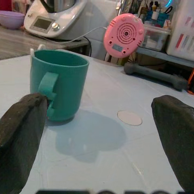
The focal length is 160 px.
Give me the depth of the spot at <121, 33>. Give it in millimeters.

572 mm.

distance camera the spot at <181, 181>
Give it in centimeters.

7.4 cm.

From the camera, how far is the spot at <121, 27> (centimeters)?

56.8 cm.

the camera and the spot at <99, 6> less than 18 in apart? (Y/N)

N.

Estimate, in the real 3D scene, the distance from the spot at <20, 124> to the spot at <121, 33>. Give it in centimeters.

57.3 cm.

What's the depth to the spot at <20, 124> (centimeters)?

6.2 cm.

